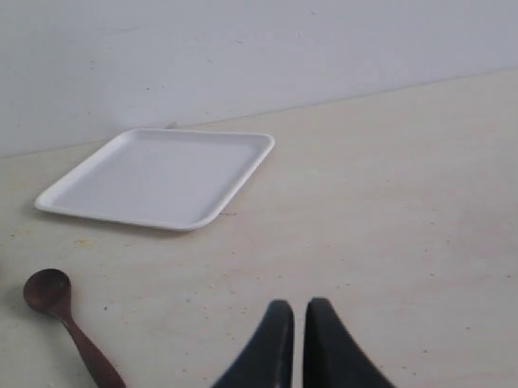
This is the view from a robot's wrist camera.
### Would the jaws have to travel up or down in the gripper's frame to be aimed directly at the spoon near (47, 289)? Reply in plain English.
In the end effector's frame, pointing straight at the spoon near (47, 289) requires the gripper to move down.

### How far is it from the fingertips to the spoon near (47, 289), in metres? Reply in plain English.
The spoon near (47, 289) lies roughly 0.390m from the fingertips.

